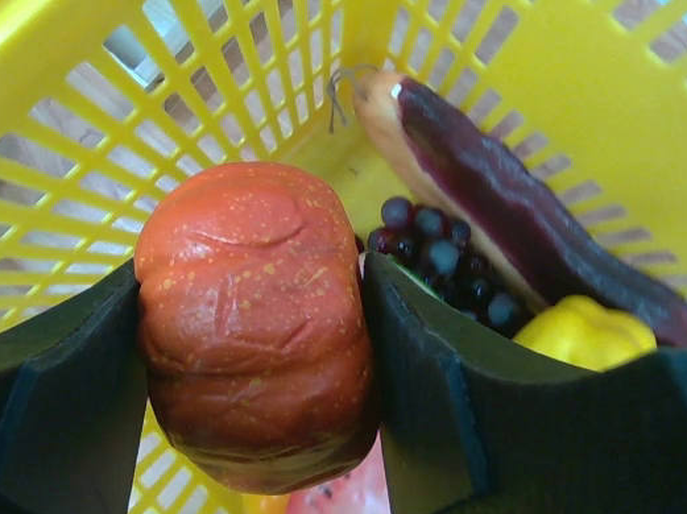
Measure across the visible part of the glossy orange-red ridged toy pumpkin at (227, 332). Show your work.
Actual size ≈ 4.7 cm
Endpoints: (142, 344), (363, 314)
Size in pixels = √((363 − 142)² + (344 − 314)²) = 223 px
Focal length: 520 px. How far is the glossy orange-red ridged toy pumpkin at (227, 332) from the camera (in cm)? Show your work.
Distance from the camera = focal length × actual size ÷ size in pixels = 520 × 4.7 ÷ 223 = 11.0 cm
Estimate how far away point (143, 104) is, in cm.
19.0
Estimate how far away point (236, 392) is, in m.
0.100
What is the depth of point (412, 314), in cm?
9.6
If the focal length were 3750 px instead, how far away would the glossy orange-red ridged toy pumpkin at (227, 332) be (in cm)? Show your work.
Distance from the camera = focal length × actual size ÷ size in pixels = 3750 × 4.7 ÷ 223 = 79.0 cm
